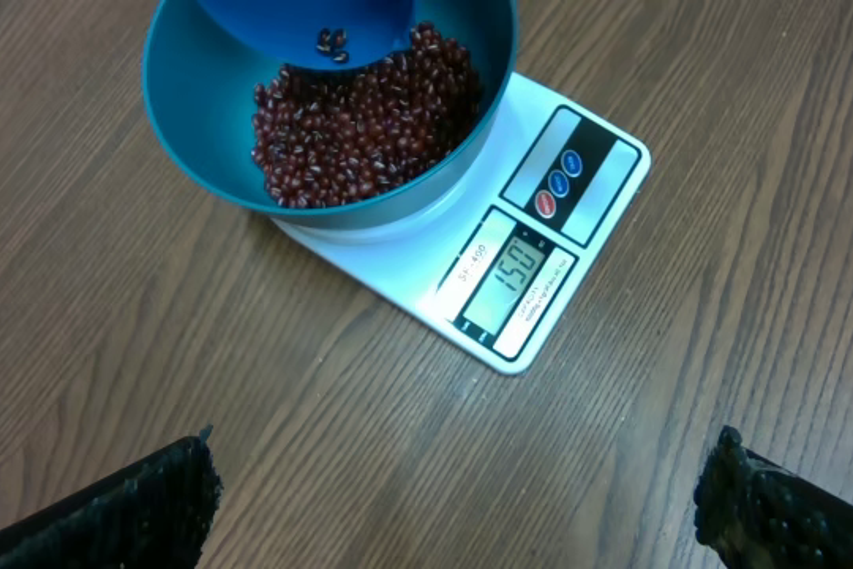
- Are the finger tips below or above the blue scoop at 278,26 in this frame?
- below
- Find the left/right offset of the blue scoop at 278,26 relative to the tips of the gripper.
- 3.6in left
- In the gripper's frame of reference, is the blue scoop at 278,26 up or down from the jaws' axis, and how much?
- 3.0in up
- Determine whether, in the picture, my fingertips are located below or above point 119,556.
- above
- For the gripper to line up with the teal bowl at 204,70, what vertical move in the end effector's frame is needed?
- 2.2in up
